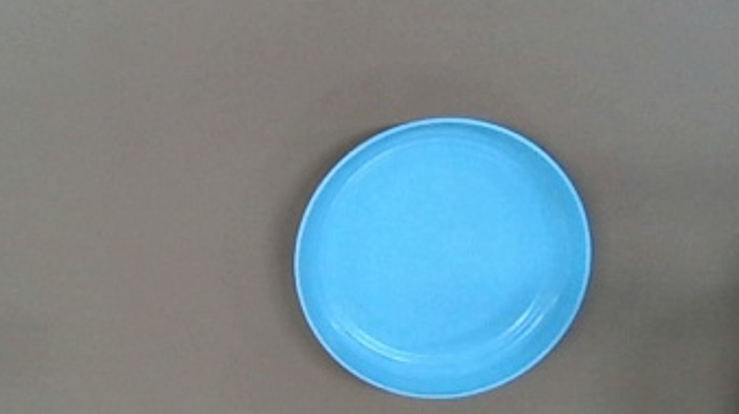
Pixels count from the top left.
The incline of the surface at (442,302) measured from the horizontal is 1 degree.
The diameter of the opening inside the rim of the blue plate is 18.6 cm.
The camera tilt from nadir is 15 degrees.
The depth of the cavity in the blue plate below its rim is 1.2 cm.
